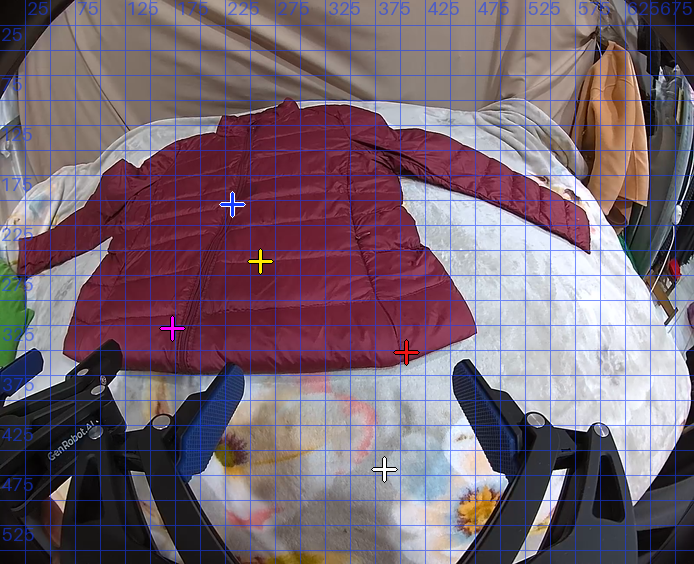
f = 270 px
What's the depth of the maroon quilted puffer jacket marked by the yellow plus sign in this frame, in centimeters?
28.3
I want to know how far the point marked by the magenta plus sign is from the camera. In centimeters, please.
22.4
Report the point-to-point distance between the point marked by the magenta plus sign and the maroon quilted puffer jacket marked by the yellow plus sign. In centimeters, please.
12.0
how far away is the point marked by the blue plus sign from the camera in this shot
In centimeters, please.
35.7
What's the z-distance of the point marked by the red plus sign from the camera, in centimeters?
22.5
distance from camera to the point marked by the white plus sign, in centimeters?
18.5
